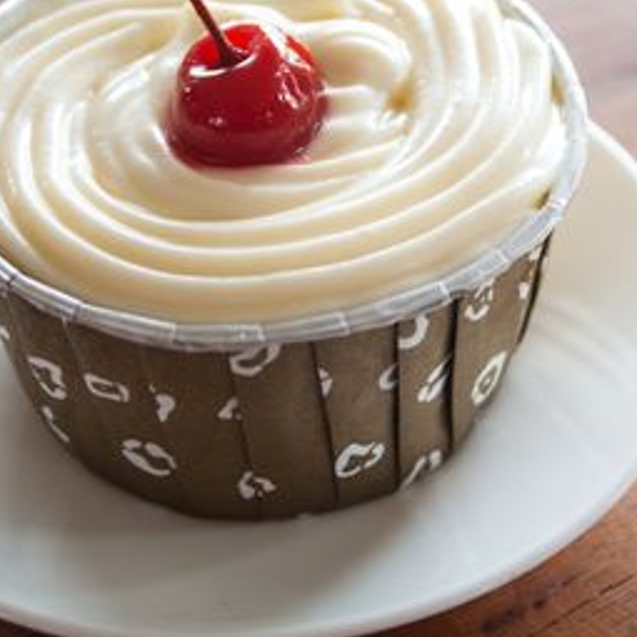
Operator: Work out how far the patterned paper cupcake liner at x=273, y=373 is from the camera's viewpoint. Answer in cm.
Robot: around 25.2 cm
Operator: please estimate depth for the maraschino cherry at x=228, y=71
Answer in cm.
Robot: around 26.3 cm
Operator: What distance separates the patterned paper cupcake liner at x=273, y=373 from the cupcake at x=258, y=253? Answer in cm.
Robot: around 1.3 cm
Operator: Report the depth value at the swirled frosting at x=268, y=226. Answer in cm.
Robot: around 25.6 cm
